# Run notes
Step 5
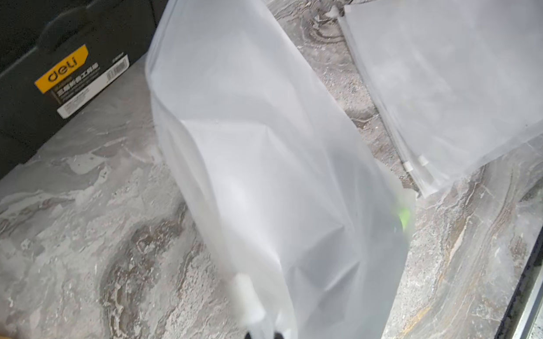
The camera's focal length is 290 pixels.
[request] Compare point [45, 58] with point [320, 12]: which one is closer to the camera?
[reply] point [45, 58]
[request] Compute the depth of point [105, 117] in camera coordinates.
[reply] 12.4 inches
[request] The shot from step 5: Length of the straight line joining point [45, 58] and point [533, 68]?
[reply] 24.3 inches
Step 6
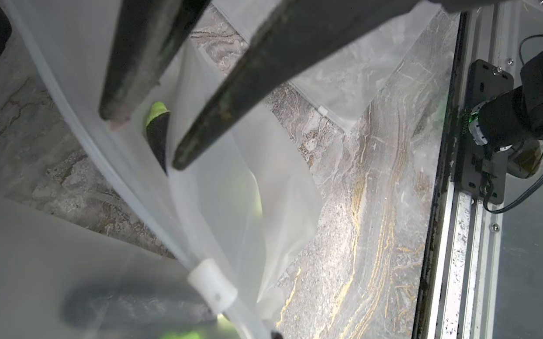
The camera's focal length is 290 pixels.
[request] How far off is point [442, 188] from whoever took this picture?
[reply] 15.5 inches
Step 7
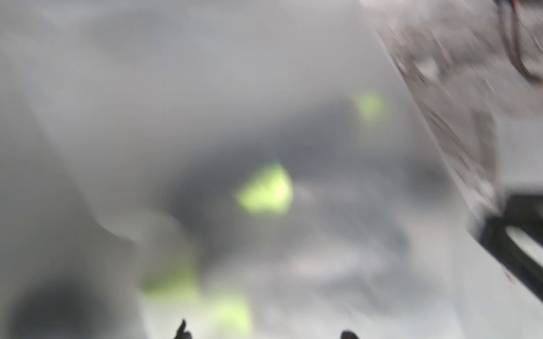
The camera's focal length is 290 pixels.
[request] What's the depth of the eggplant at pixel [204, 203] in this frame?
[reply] 7.4 inches
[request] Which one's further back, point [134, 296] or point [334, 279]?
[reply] point [334, 279]
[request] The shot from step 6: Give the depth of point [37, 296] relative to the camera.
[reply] 10.1 inches
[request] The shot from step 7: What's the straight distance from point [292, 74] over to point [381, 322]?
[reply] 7.1 inches
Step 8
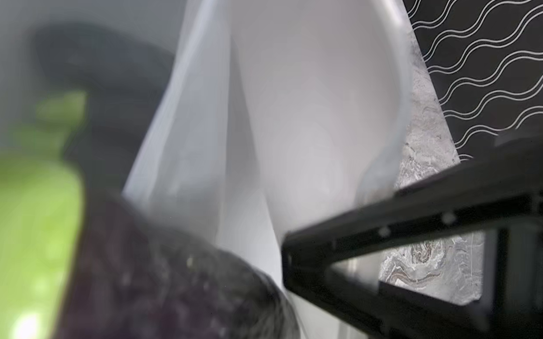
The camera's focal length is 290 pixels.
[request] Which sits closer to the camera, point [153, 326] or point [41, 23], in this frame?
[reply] point [153, 326]
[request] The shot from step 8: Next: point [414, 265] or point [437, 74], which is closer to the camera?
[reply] point [414, 265]
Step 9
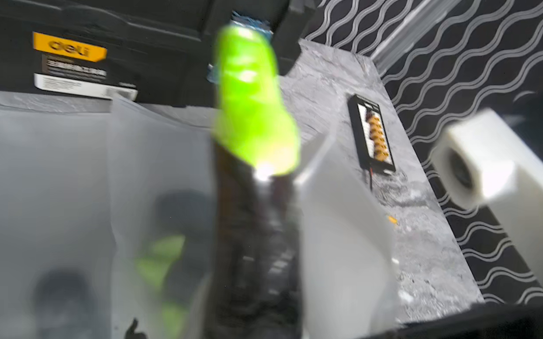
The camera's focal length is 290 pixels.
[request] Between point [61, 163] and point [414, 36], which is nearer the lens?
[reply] point [61, 163]
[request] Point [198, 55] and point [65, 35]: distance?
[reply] 4.2 inches
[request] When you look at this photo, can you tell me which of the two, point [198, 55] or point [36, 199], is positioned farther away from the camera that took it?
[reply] point [198, 55]
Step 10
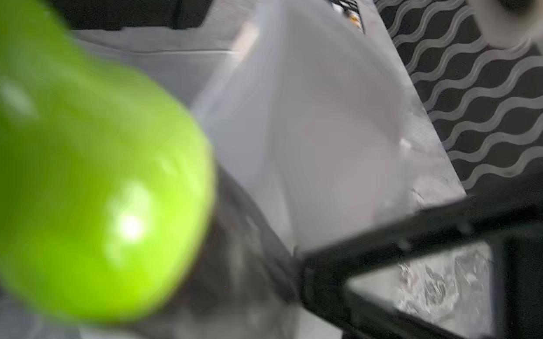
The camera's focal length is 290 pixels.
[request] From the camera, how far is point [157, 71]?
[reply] 11.8 inches
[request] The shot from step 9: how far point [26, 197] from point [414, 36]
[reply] 29.2 inches
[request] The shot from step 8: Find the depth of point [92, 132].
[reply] 7.8 inches
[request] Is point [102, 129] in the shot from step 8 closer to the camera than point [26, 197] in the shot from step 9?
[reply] yes
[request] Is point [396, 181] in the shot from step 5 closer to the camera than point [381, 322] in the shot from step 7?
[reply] no
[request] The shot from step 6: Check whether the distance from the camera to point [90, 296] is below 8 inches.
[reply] no
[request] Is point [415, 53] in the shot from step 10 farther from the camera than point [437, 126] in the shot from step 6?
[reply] yes
